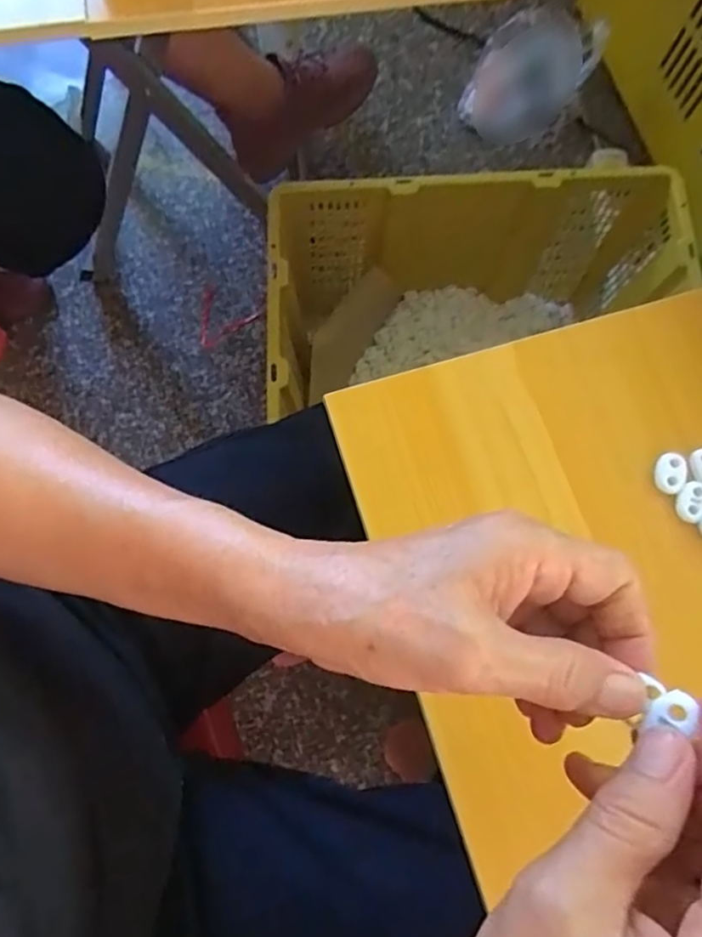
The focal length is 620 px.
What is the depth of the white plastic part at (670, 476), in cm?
33.2
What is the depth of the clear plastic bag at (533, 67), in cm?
97.0
